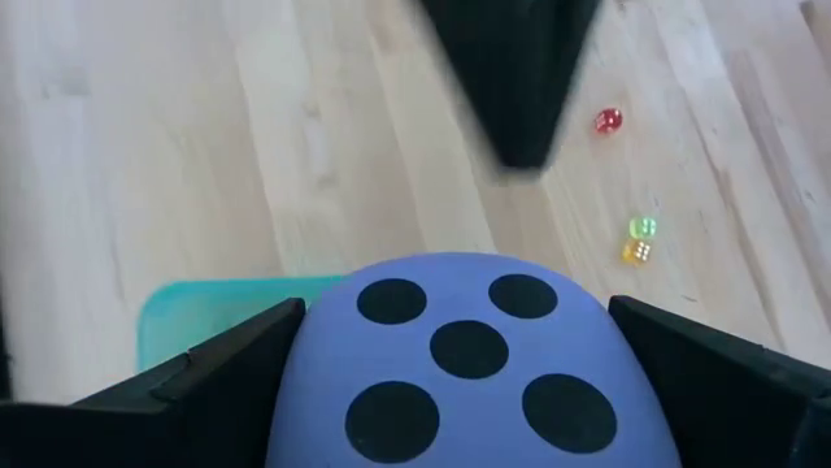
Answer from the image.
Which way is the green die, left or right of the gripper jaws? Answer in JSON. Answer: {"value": "right"}
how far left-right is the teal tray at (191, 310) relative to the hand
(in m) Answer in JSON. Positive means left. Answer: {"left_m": 0.146}
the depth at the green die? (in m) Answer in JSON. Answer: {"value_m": 0.306}
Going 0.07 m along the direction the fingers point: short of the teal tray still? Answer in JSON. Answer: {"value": true}
